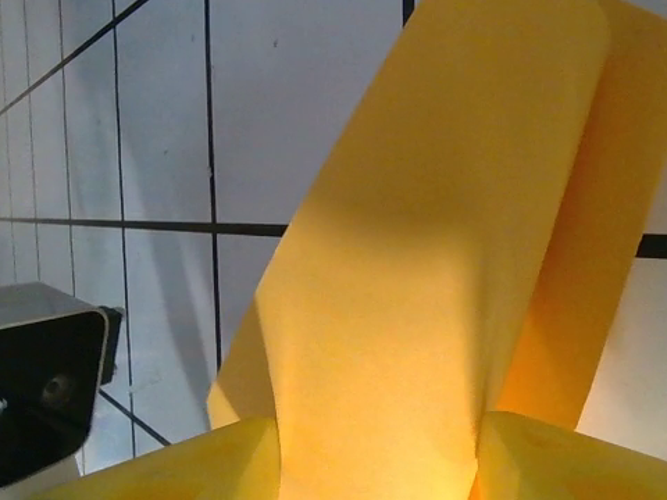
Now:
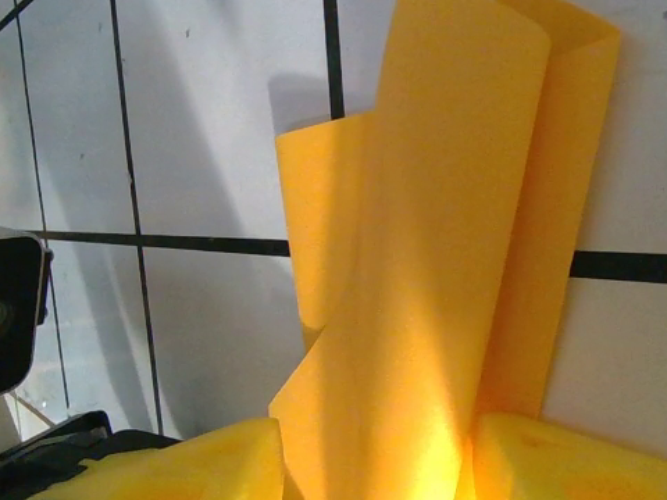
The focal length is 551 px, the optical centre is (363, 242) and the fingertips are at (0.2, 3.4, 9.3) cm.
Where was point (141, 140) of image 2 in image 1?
[223, 138]
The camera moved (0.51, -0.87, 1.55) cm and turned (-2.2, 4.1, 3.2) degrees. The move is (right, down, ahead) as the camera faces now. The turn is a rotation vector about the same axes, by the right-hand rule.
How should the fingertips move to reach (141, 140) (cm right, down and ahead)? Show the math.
Same point in image 1: (223, 138)
Lens distortion: small, but the point shifts too little to triangulate reliably
Depth by eye ≈ 17.2 cm
Right of the camera = (x - centre x) × depth / focal length = (141 - 363) × 17.2 / 551 = -6.9 cm
Down from the camera = (y - centre y) × depth / focal length = (140 - 242) × 17.2 / 551 = -3.2 cm
From the fingertips = (right, down, depth) - fingertips = (-6.9, -3.2, 17.2) - (0.2, 3.4, 9.3) = (-7.1, -6.6, 7.9) cm
Would the fingertips close on that exact spot? no
